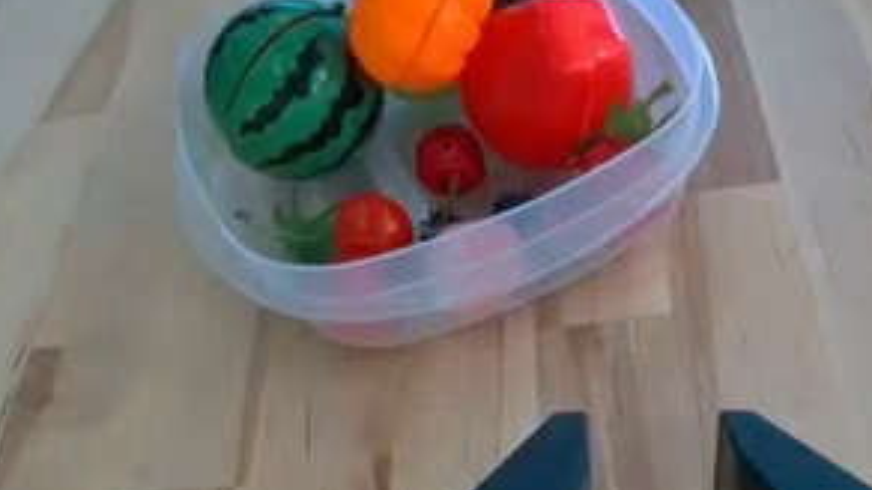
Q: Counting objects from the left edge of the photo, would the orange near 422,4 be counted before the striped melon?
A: no
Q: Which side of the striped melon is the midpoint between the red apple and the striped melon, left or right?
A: right
